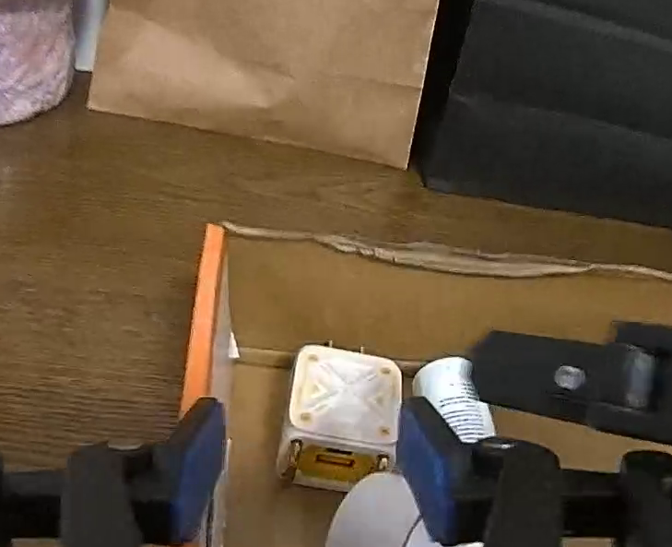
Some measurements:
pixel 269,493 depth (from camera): 239 mm
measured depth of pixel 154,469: 105 mm
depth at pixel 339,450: 228 mm
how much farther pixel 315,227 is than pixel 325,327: 96 mm
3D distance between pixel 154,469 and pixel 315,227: 273 mm
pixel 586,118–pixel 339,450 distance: 270 mm
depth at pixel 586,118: 391 mm
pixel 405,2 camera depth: 373 mm
